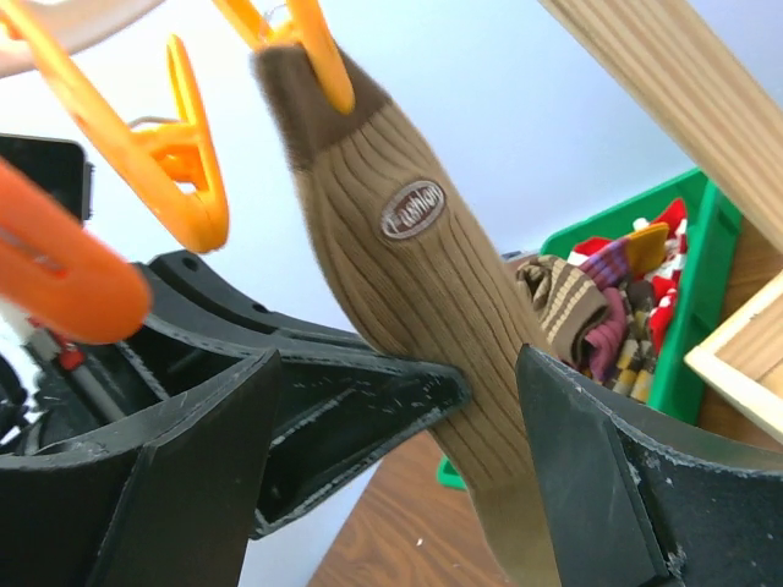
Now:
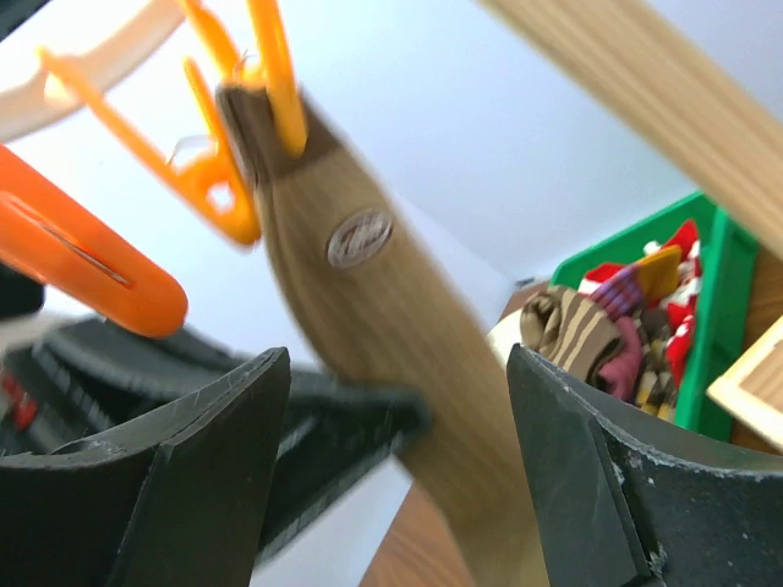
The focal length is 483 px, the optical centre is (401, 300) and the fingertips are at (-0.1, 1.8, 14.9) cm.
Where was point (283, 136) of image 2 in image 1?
[331, 98]
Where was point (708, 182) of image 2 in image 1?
[705, 159]
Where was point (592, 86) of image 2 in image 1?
[604, 55]
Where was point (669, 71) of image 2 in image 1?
[678, 45]
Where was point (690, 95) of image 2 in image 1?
[696, 72]
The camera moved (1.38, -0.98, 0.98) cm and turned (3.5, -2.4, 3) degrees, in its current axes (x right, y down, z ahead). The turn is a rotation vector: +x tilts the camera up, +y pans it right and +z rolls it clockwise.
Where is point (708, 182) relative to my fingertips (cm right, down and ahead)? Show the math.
Same point in image 1: (705, 159)
Lens distortion: small
Without the rotation = (705, 159) rotated by (-3.5, 2.4, -3) degrees = (721, 171)
Parallax in x = 721 - 708 = 13 px
Pixels from centre = 721 - 401 = 320 px
Depth = (focal length * move right - pixels from centre * move ahead) / parallax = (483 * 1.38 - 320 * 0.98) / 13 = (666.54 - 313.6) / 13 = 352.94 / 13 = 27.1 cm
Right of the camera: about 17.5 cm
Down from the camera: about -6.8 cm
Offset = (right, down, depth) - fingertips = (17.5, -6.8, 27.1) - (-0.1, 1.8, 14.9) = (17.6, -8.6, 12.2) cm
Is that point where the fingertips would close? no
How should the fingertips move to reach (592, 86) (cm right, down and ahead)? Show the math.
Same point in image 1: (604, 55)
Lens distortion: small
Without the rotation = (604, 55) rotated by (-3.5, 2.4, -3) degrees = (610, 77)
Parallax in x = 610 - 592 = 18 px
Pixels from centre = 610 - 401 = 209 px
Depth = (focal length * move right - pixels from centre * move ahead) / parallax = (483 * 1.38 - 209 * 0.98) / 18 = (666.54 - 204.82) / 18 = 461.72 / 18 = 25.7 cm
Right of the camera: about 10.3 cm
Down from the camera: about -11.6 cm
Offset = (right, down, depth) - fingertips = (10.3, -11.6, 25.7) - (-0.1, 1.8, 14.9) = (10.4, -13.4, 10.8) cm
Is that point where the fingertips would close? no
